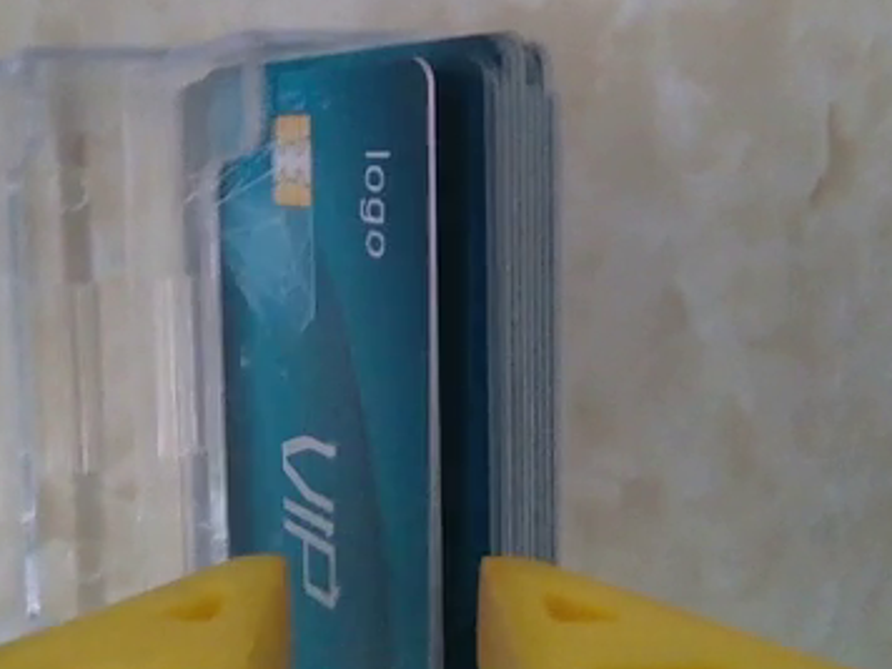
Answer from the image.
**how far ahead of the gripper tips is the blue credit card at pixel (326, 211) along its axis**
3.9 centimetres

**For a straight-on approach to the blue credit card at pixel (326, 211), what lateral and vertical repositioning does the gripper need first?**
left: 0.7 centimetres and up: 2.4 centimetres

